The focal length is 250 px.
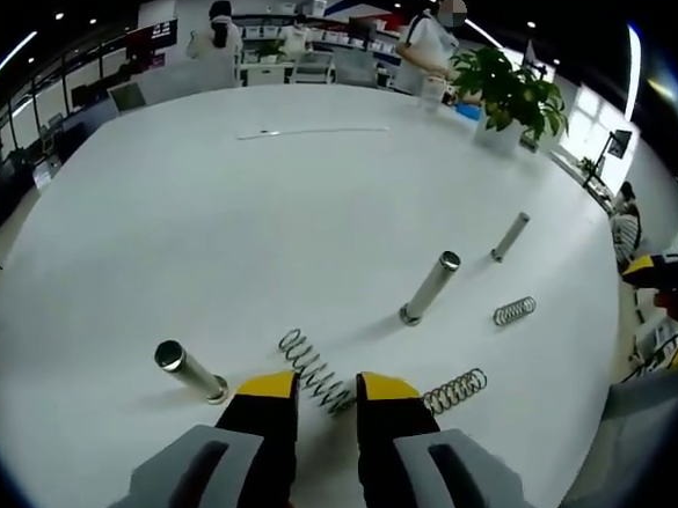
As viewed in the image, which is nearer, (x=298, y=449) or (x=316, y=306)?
(x=298, y=449)

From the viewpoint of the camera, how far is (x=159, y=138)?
32.5 cm

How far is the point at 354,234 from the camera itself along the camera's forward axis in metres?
0.205

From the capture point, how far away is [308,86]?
778 mm

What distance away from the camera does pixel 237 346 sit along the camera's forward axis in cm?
12.5

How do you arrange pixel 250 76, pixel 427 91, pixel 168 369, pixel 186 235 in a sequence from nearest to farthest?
pixel 168 369
pixel 186 235
pixel 427 91
pixel 250 76

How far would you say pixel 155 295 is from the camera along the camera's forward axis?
0.134 metres

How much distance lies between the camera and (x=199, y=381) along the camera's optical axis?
76mm

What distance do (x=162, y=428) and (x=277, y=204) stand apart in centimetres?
20.0

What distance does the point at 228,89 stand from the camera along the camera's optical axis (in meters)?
0.672

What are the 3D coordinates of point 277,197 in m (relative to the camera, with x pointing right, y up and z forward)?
(-0.059, 0.055, 0.226)

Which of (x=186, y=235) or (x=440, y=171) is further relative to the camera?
(x=440, y=171)

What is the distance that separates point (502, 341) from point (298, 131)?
39.4cm

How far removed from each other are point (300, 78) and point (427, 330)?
2.984 metres

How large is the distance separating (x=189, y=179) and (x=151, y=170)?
3.42 inches

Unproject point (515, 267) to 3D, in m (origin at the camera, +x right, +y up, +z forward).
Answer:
(0.188, -0.013, 0.213)

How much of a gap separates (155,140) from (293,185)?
324 millimetres

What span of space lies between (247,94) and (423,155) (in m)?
0.573

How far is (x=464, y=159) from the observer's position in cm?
42.1

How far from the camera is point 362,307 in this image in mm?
157

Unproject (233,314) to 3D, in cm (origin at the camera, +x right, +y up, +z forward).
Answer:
(-6.5, -3.7, 13.8)

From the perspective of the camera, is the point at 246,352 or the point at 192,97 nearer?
the point at 246,352

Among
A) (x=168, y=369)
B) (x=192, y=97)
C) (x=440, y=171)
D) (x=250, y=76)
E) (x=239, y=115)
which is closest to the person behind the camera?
(x=168, y=369)
